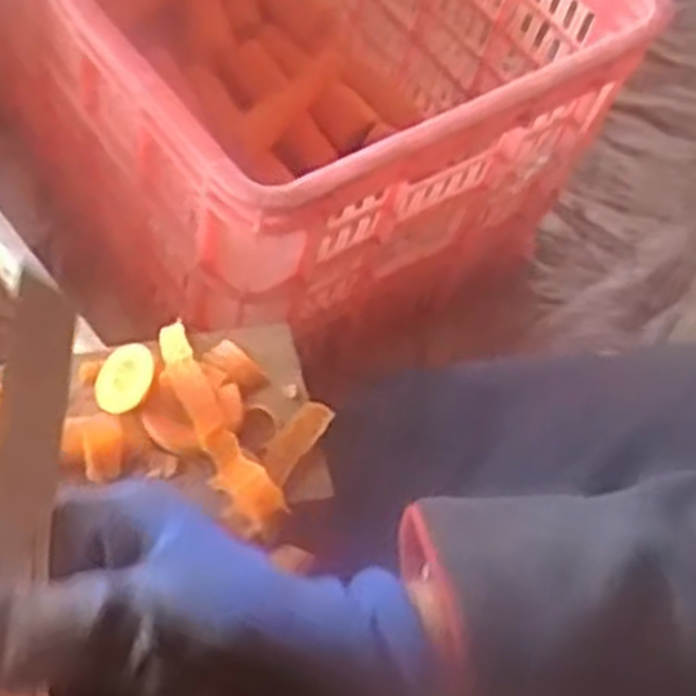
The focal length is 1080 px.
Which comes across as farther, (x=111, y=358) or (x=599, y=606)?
(x=111, y=358)

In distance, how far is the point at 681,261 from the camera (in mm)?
1017

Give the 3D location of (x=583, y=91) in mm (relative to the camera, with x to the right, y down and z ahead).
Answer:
(154, -173, 761)

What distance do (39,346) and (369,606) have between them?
0.12m

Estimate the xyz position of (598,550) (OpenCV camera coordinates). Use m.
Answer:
(0.071, 0.059, 0.335)

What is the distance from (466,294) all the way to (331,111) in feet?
0.71

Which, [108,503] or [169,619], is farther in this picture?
[108,503]

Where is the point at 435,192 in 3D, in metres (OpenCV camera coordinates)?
(0.057, -0.107, 0.761)

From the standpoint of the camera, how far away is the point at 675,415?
454mm

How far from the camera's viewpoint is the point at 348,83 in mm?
1036

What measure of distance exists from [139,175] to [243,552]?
49.1 centimetres

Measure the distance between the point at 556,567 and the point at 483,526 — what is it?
0.03 m

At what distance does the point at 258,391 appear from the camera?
553mm

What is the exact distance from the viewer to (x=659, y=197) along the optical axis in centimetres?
107.0

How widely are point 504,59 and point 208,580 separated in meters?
0.70

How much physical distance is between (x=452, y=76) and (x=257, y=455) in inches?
21.87

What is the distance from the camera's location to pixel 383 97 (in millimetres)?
1042

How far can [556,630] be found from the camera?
1.021 ft

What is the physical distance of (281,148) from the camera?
96.5cm

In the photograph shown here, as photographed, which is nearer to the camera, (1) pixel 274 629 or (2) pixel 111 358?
(1) pixel 274 629

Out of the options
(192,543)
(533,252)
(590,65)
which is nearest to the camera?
(192,543)

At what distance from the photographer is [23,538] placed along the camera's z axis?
0.976 feet

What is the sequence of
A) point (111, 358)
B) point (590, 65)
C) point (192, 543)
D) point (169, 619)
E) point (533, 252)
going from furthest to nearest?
point (533, 252)
point (590, 65)
point (111, 358)
point (192, 543)
point (169, 619)
